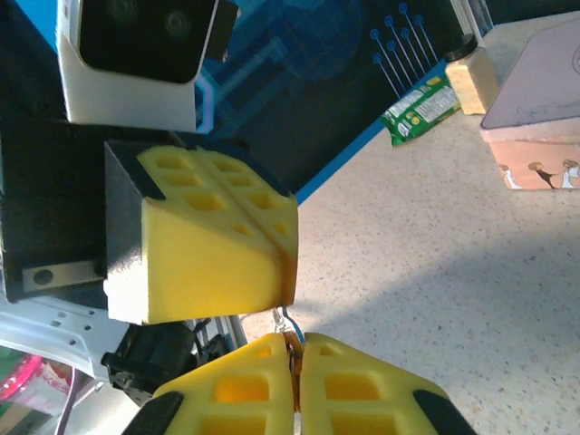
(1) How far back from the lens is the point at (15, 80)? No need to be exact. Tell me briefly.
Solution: The camera is 16 cm from the point at (15, 80).
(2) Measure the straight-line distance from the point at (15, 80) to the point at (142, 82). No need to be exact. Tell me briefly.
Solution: roughly 8 cm
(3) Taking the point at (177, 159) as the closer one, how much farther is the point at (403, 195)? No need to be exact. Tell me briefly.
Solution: Depth difference is 39 cm.
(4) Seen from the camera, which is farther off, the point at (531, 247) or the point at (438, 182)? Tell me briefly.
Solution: The point at (438, 182), I'd say.
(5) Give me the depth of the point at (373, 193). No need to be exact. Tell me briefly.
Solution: Maybe 55 cm.
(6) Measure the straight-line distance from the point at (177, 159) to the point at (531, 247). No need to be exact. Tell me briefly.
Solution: My estimate is 34 cm.
